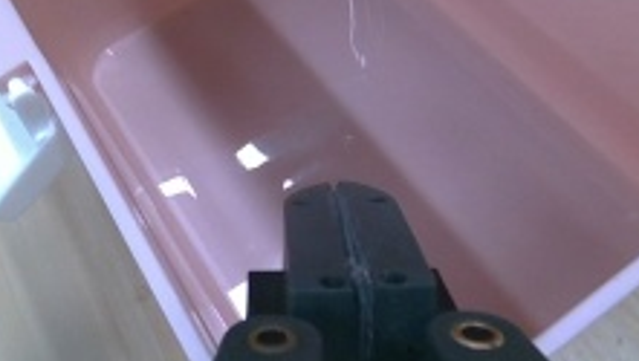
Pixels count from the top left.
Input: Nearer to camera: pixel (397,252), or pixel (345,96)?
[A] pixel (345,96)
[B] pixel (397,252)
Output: B
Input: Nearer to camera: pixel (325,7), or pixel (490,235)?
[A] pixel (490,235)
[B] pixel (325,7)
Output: A
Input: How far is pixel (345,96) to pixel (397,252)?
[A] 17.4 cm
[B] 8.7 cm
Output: A
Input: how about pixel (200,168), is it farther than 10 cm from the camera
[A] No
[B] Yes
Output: B
